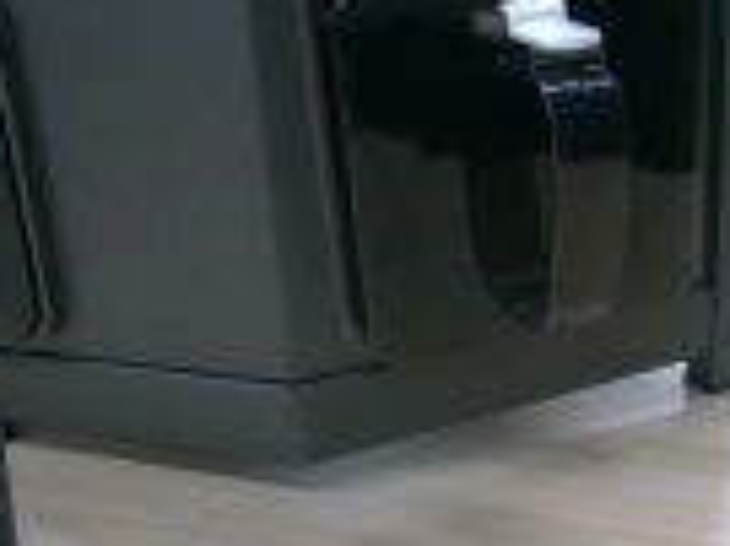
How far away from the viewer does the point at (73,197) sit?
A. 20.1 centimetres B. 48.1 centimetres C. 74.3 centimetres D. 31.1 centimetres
A
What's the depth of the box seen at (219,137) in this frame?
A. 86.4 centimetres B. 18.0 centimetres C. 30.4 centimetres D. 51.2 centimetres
B
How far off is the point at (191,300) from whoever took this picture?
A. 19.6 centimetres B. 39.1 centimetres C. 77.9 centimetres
A
